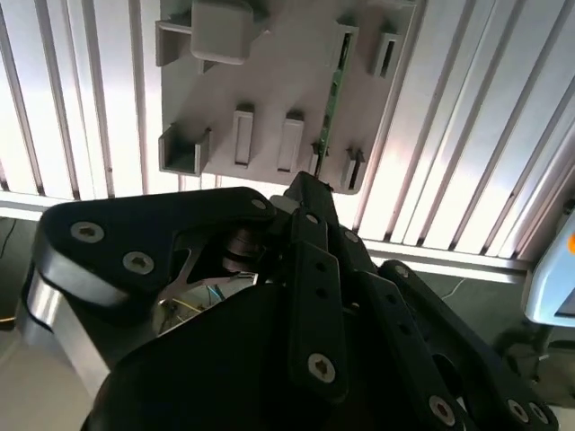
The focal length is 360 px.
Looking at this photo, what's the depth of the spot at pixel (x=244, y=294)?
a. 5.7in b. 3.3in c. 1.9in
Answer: b. 3.3in
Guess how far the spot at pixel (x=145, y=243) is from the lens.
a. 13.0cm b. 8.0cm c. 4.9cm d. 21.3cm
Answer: b. 8.0cm
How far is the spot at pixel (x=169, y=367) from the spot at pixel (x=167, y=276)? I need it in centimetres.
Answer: 2.1cm.
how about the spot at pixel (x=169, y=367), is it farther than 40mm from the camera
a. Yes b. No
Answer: a. Yes
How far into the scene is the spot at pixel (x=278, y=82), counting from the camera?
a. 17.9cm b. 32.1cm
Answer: b. 32.1cm
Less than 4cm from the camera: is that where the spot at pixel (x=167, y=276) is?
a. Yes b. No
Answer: b. No
